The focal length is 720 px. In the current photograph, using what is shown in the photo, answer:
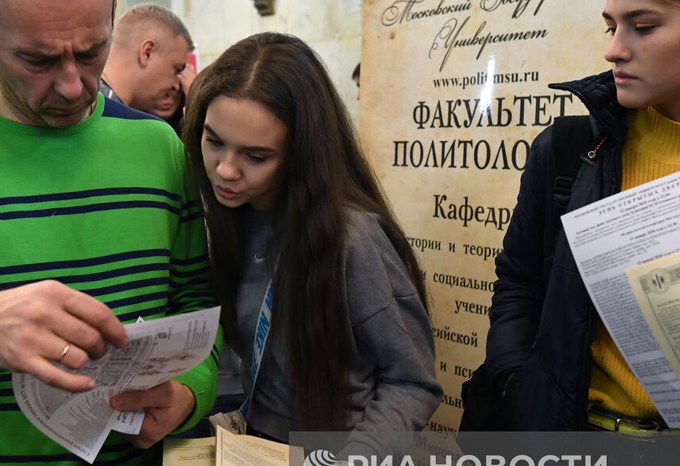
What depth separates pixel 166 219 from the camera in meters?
1.28

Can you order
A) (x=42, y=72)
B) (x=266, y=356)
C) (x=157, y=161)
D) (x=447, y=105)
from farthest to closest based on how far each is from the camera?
(x=447, y=105) > (x=266, y=356) > (x=157, y=161) > (x=42, y=72)

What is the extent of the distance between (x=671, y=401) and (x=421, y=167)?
1.33 m

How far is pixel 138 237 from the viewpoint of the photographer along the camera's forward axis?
1216mm

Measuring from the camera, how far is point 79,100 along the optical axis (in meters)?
1.14

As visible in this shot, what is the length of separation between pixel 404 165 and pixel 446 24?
48cm

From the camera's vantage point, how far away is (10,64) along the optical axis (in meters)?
1.09

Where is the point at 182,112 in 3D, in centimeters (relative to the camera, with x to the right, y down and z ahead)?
(-73, -56, 331)

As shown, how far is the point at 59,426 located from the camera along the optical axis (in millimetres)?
1035

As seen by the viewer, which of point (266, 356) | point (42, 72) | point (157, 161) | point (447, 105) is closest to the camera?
point (42, 72)

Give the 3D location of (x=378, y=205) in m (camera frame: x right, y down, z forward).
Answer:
(0.08, -0.06, 1.62)

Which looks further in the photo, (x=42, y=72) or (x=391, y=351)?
(x=391, y=351)

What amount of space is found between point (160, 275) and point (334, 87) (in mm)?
621

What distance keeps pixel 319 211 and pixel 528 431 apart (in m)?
0.60

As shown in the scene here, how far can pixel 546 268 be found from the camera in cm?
152

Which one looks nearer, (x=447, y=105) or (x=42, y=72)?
(x=42, y=72)

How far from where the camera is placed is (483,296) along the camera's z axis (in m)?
2.30

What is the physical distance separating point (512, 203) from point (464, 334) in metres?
0.46

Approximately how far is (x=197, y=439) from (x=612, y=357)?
788 mm

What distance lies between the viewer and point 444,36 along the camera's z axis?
237 cm

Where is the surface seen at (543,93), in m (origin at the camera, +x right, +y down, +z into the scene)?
(0.58, -0.40, 2.12)

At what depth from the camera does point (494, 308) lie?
162 cm

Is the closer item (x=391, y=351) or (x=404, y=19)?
(x=391, y=351)
